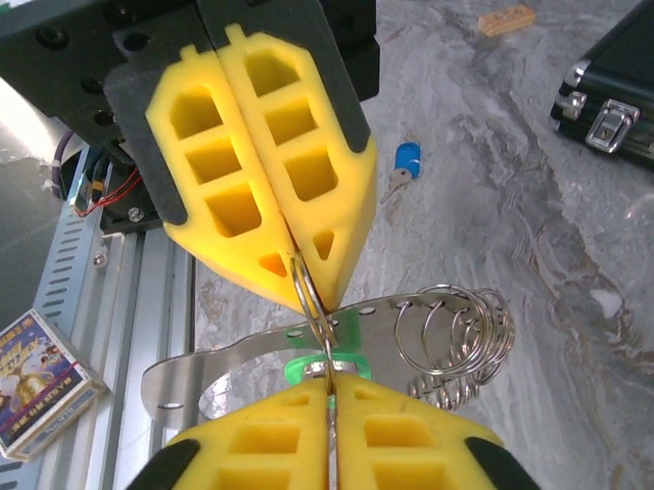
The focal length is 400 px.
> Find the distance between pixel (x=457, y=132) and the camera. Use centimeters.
39.3 cm
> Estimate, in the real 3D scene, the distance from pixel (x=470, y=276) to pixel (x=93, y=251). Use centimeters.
32.0 cm
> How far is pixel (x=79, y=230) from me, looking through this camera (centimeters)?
37.0 cm
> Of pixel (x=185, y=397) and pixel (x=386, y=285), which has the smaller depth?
pixel (x=185, y=397)
